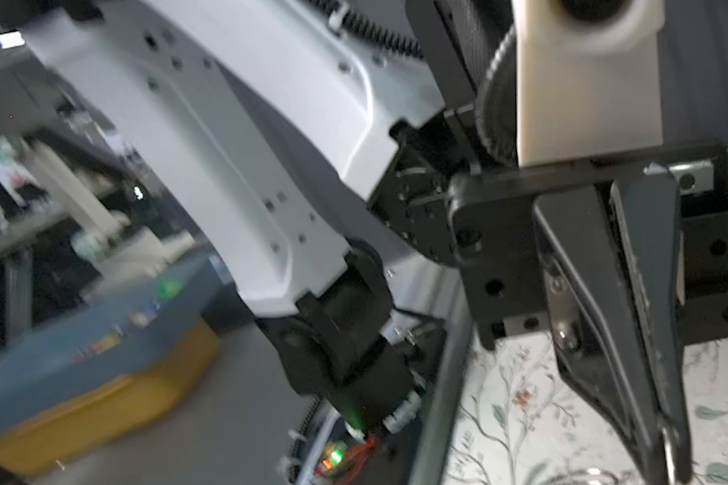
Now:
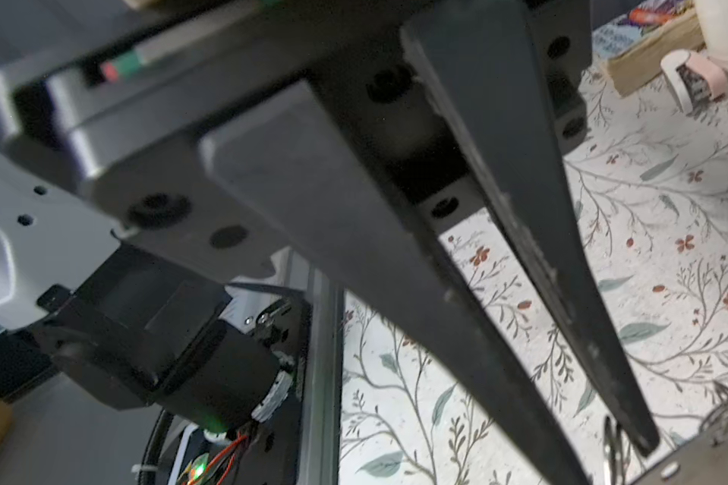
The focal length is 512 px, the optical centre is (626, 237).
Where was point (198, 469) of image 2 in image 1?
[336, 455]
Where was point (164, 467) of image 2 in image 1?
[310, 439]
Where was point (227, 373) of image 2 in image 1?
[377, 380]
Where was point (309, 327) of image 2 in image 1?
[441, 355]
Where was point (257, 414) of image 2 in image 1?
[389, 425]
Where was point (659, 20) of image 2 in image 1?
out of view
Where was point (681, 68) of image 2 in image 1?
out of view
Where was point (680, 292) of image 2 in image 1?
out of view
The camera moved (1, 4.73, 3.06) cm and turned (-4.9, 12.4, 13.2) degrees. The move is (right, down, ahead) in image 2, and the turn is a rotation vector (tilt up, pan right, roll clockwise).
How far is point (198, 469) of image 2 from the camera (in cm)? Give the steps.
Match in image 1: (336, 455)
Lens distortion: small, but non-square pixels can throw off triangulation
Depth by eye ≈ 36.1 cm
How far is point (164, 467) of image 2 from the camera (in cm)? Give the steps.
Match in image 1: (310, 439)
Lens distortion: small, but non-square pixels can throw off triangulation
Depth by eye ≈ 39.6 cm
